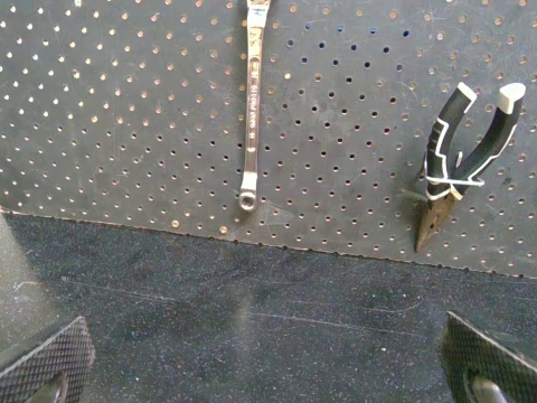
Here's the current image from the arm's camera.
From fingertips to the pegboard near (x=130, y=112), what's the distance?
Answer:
30.0 cm.
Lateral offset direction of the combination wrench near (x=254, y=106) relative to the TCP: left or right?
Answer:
Left.
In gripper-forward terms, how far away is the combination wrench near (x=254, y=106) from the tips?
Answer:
25.0 cm.
